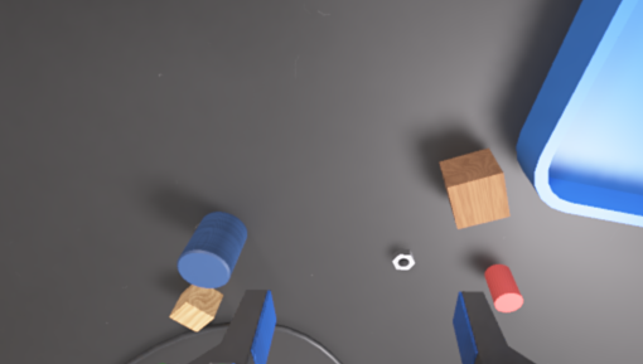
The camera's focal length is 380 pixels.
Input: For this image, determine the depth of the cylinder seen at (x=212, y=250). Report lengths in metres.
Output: Depth: 0.221 metres.
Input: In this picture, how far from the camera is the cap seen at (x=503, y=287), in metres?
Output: Its depth is about 0.232 metres.
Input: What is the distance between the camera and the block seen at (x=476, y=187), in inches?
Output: Its depth is about 7.5 inches.
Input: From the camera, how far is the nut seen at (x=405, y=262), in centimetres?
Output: Roughly 25.5 centimetres from the viewpoint.
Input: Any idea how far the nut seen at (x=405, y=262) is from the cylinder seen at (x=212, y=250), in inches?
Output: It comes to 5.0 inches.
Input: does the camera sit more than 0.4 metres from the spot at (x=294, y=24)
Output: no
